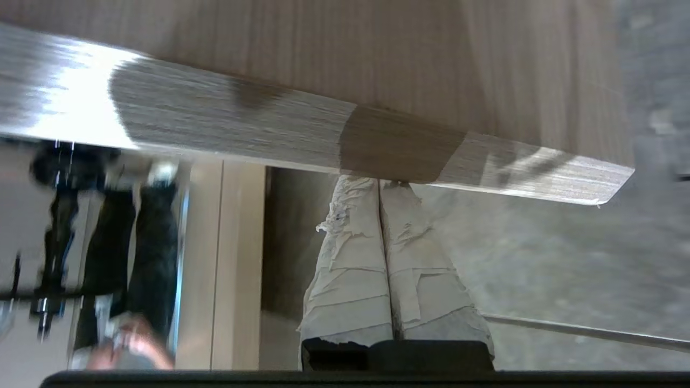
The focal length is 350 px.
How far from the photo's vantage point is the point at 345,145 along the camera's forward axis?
10.6cm

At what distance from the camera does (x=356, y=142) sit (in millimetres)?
105

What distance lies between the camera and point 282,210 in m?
0.64

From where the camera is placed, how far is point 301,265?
0.55 m

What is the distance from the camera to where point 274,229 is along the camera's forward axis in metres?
0.65

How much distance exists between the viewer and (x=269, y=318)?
24.48 inches

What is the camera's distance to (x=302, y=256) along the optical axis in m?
0.55
